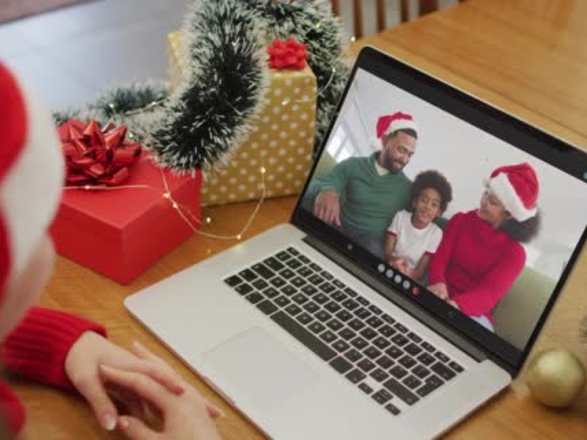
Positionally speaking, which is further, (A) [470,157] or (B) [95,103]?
(B) [95,103]

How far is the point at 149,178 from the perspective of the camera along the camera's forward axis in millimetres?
1005

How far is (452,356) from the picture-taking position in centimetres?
89

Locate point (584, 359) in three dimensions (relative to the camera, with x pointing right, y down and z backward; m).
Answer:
(0.30, 0.14, -0.92)

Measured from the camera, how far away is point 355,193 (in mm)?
995

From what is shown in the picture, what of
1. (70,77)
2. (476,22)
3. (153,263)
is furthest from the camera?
(70,77)

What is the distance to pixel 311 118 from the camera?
108 cm

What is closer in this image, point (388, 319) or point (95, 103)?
point (388, 319)

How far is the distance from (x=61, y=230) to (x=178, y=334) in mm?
195

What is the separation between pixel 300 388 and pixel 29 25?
2319 millimetres

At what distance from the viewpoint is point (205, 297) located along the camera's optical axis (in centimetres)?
95

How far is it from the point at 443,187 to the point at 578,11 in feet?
2.53

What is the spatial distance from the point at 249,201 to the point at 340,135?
0.53ft

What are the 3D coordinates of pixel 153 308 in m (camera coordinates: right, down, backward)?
(-0.15, 0.10, -0.94)

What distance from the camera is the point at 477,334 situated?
89cm

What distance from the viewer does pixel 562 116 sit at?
4.23 feet

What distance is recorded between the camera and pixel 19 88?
562 millimetres

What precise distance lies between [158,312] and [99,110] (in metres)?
0.33

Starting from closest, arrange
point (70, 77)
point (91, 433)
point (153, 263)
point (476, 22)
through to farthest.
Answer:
point (91, 433), point (153, 263), point (476, 22), point (70, 77)

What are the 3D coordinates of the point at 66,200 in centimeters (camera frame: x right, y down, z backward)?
(-25, -2, -97)

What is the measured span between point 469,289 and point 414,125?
0.62 ft

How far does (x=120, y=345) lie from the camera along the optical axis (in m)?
0.91
